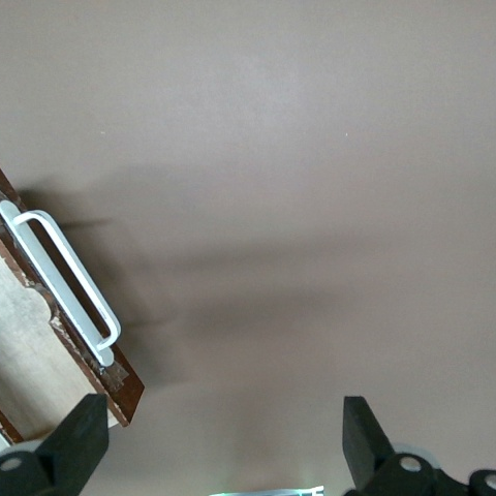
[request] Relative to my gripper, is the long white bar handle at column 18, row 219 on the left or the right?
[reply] left
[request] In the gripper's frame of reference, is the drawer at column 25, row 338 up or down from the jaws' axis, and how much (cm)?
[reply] 11 cm down
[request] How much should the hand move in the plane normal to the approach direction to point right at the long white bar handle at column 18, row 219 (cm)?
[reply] 22 cm to the left; 5 cm up
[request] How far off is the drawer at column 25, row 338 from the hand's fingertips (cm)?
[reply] 43 cm
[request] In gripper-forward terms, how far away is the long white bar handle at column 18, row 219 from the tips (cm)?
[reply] 25 cm
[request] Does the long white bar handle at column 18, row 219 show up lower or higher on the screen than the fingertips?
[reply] higher
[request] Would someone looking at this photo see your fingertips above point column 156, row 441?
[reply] yes
